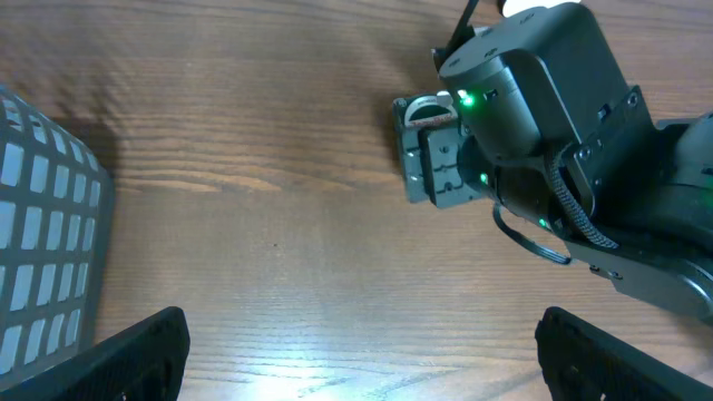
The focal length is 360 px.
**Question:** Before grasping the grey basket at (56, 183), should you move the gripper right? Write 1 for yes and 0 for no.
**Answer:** 0

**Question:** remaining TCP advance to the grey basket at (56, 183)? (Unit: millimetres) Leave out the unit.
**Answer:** 157

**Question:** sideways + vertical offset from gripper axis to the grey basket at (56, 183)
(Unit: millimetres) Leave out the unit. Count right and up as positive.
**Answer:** [-210, -25]

